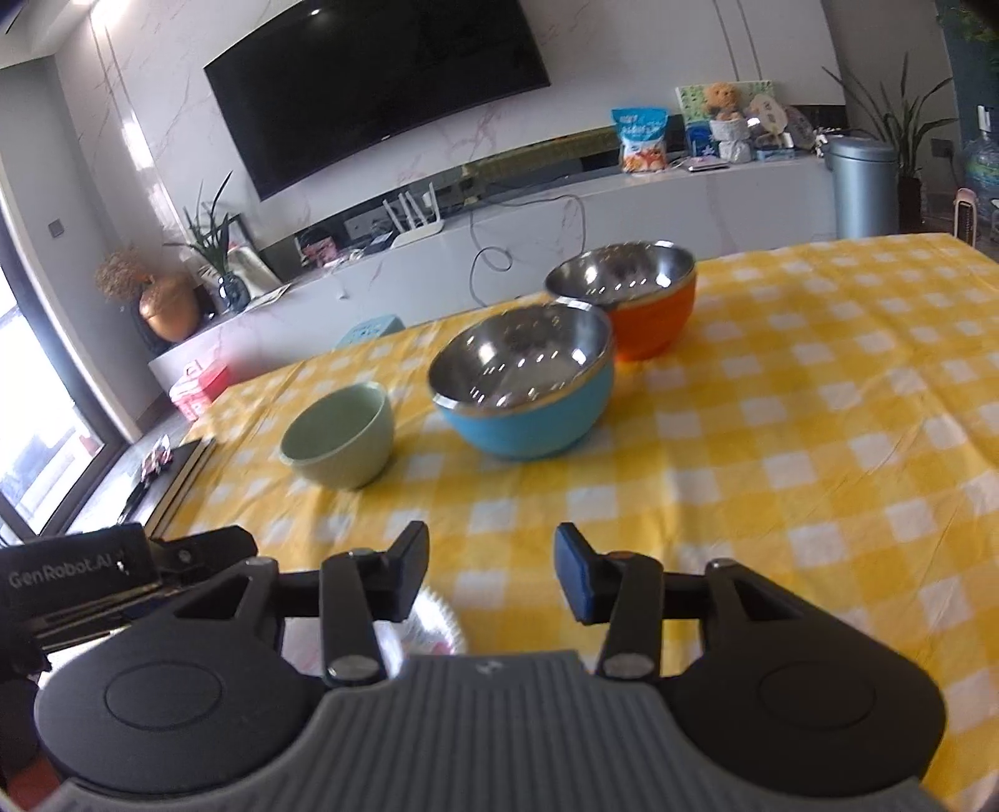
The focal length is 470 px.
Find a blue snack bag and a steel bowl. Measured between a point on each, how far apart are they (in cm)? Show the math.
Blue snack bag: pixel (640, 125), depth ≈ 133.8 cm
Steel bowl: pixel (525, 381), depth ≈ 33.2 cm
Difference in the image plane ≈ 112.1 cm
Depth difference = 133.8 - 33.2 = 100.6 cm
Straight-line distance = √(difference in the image plane² + depth difference²) = √(112.1² + 100.6²) = 150.6 cm
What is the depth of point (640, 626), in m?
0.07
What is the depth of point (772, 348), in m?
0.32
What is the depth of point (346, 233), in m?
1.77
